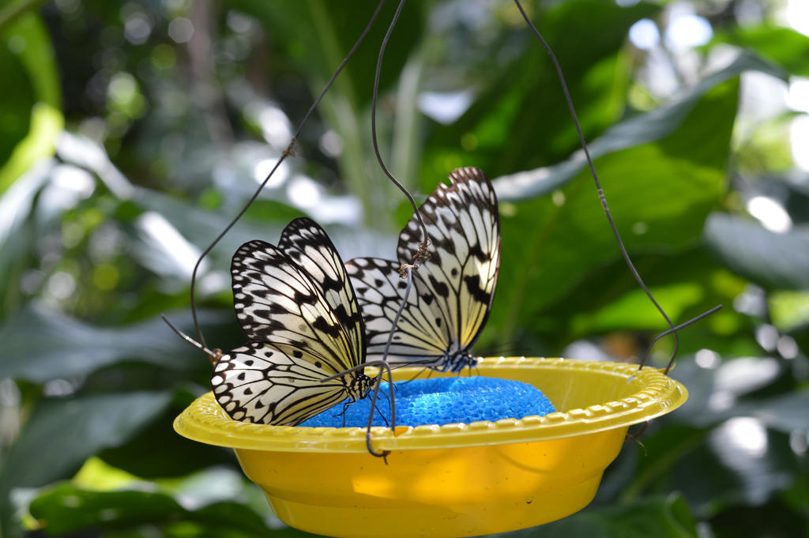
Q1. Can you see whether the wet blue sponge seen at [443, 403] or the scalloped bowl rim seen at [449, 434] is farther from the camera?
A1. Looks like the wet blue sponge.

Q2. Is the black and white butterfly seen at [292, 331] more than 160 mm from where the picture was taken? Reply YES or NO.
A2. YES

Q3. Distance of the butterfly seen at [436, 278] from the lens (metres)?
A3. Roughly 0.376 m.

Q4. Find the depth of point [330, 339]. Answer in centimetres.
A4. 34.5 cm or so.

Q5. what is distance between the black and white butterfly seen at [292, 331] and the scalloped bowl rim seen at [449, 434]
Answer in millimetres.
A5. Roughly 85 mm in a straight line.

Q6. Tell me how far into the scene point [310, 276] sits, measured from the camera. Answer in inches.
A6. I'd estimate 13.6 in.

